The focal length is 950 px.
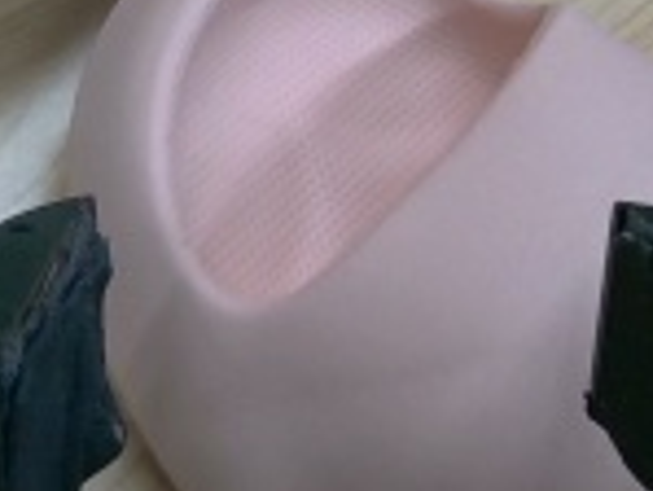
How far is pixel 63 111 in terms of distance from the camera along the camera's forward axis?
18.0cm

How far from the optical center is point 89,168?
0.154 metres

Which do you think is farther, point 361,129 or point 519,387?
point 361,129

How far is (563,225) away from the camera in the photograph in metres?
0.137

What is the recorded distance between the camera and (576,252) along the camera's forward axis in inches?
5.33

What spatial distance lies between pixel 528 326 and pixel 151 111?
6.5 centimetres

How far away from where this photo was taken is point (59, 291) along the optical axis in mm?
82

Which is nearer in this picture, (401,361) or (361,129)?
(401,361)

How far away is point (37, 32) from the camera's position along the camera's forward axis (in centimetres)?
18.4

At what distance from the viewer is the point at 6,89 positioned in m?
0.177

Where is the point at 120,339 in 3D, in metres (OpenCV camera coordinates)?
(-0.033, 0.015, 0.150)

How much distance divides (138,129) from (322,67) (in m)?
0.044

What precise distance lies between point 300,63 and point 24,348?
0.112m

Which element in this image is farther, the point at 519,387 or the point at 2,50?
the point at 2,50

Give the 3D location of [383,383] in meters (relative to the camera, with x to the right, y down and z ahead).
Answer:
(0.008, 0.019, 0.132)

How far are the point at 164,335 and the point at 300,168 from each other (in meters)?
0.043

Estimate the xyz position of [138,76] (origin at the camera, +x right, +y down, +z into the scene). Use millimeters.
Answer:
(-30, -27, 149)

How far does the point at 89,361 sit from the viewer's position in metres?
0.090

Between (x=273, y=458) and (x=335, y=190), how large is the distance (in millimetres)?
53

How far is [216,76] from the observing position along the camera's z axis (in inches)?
6.43
